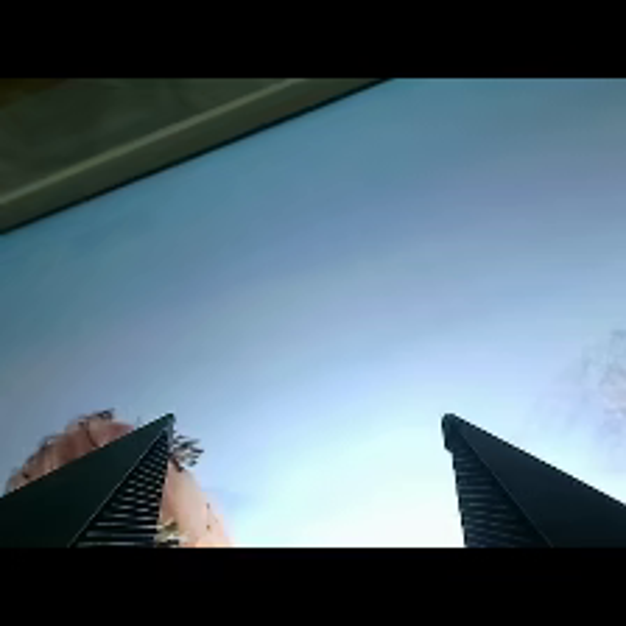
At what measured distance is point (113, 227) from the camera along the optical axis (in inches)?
33.69

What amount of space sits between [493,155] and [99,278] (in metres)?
0.47

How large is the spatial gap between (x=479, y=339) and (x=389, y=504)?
0.17 metres

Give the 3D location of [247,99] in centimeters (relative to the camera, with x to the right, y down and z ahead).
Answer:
(-5.6, -28.5, 84.9)

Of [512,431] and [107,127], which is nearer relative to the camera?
[512,431]

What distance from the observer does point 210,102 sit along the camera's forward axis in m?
0.85

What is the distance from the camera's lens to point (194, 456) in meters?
0.63

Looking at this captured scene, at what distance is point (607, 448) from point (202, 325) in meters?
0.41

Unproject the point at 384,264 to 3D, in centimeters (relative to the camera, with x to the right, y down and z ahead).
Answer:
(9.4, -6.1, 68.2)

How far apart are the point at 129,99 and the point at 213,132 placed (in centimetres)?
11.1

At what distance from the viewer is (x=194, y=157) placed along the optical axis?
0.88 metres

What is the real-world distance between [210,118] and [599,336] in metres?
0.54

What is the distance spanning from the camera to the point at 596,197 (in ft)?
2.11

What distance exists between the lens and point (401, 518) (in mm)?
540

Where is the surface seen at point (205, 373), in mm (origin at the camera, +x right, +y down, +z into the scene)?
(-88, 50, 682)

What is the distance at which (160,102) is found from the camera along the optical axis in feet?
2.76

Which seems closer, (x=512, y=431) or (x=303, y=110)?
(x=512, y=431)

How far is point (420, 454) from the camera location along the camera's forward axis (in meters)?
0.56

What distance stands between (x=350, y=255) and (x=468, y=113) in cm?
22.1

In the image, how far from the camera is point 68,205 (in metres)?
0.91

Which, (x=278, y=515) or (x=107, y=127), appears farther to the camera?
(x=107, y=127)
